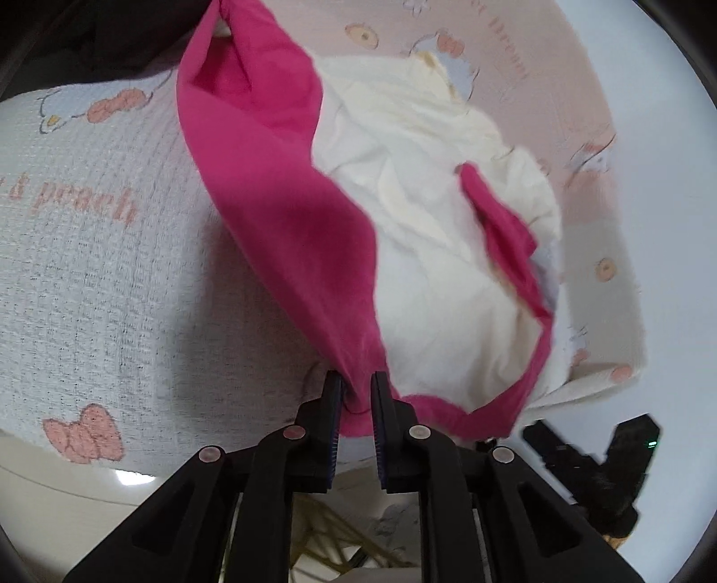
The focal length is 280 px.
I need the actual distance from the spot at pixel 303,210 to the spot at pixel 543,154, not the on-screen one. (Unit: centimeters) Just the number.
=> 72.3
What depth does the camera see the spot at pixel 252,182 at? (Unit: centimeters) Just the number.
=> 12.4
How far back from the lens is the spot at pixel 303,210? (Unit: centimeters) Just the number.
=> 13.5
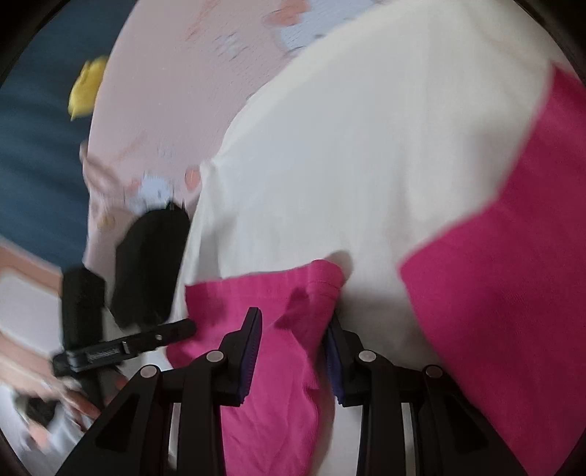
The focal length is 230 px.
I need the actual distance from the spot at pixel 248,218 to the spot at pixel 433,134, not the on-screen one. (Unit: centimeters) Just the number.
=> 18.9
What depth does the camera see the spot at pixel 396,292 at? (Unit: centimeters) Just the number.
=> 10.2
How far back from the lens is the spot at pixel 433,134? (Unit: centimeters) Just the number.
=> 11.3
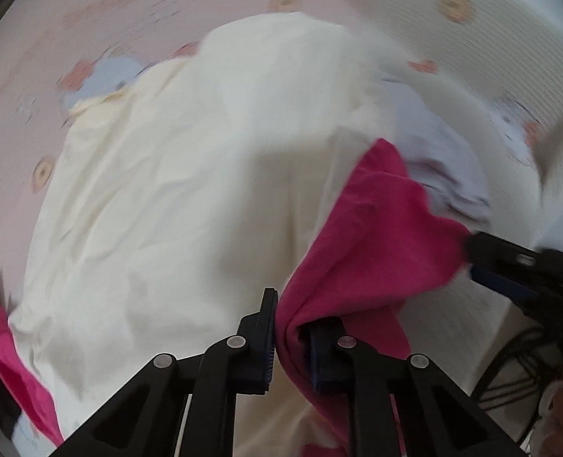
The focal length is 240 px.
I need the actual distance from the spot at pixel 256,382 to the spot at pixel 178,176, not the on-screen one. (Unit: centimeters) Just the number.
=> 19.4
What depth does the camera see the spot at pixel 267,157 at? (Unit: centimeters) Just the number.
=> 20.4
How far back from the lens is the spot at pixel 318,310? (Unit: centimeters) Just the number.
=> 8.5
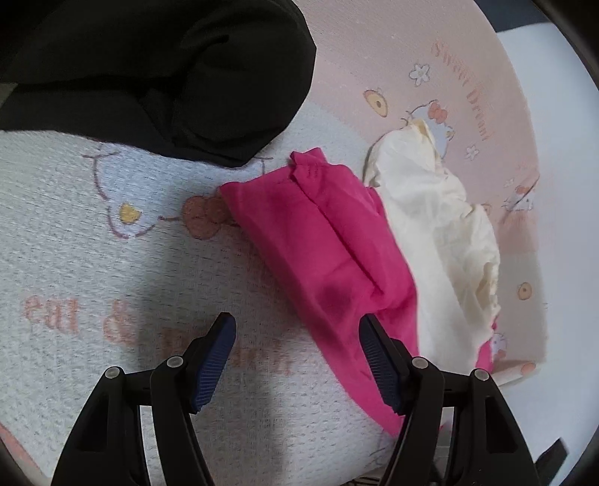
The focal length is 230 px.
I need the actual distance from the spot at pixel 378,344 to the spot at pixel 406,424, not the on-screen one. (Unit: centimeters) Just the number.
=> 4.2
What depth does the camera see the spot at pixel 399,392 at? (Unit: centimeters) Just the number.
=> 6.2
How far back from the lens is the spot at pixel 234,99? (Unit: centimeters) Just the number.
=> 10.6
